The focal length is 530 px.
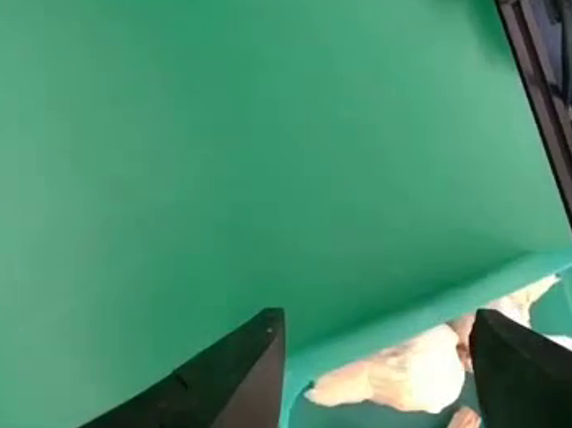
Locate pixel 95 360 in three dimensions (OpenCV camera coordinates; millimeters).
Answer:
(-77, 60, 218)

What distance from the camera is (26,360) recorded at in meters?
0.21

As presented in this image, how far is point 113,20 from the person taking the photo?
0.23m

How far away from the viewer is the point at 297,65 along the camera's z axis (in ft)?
0.82

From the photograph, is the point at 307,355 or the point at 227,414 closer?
the point at 227,414

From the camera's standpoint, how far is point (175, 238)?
23.0cm

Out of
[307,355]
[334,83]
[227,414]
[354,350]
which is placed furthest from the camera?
[334,83]

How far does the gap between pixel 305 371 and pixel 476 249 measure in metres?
0.12

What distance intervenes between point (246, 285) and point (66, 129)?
0.10 meters

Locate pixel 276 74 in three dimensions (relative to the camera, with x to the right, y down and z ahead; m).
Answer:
(-0.004, -0.064, 0.246)

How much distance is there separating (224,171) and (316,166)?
0.140 ft

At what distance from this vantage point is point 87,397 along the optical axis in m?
0.22

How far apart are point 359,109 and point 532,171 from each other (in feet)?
0.34

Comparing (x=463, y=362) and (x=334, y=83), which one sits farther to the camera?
(x=334, y=83)

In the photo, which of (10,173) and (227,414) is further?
(10,173)

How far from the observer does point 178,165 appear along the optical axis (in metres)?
0.23

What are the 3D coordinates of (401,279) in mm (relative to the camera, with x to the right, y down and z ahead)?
(56, 32, 251)

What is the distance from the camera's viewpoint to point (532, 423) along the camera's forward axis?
2.89 inches

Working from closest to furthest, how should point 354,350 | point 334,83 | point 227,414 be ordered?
point 227,414 → point 354,350 → point 334,83

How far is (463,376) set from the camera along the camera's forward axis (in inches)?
8.58

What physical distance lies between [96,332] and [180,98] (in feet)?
0.34

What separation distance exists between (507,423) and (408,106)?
0.650 feet

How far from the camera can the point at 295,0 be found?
25.1 cm
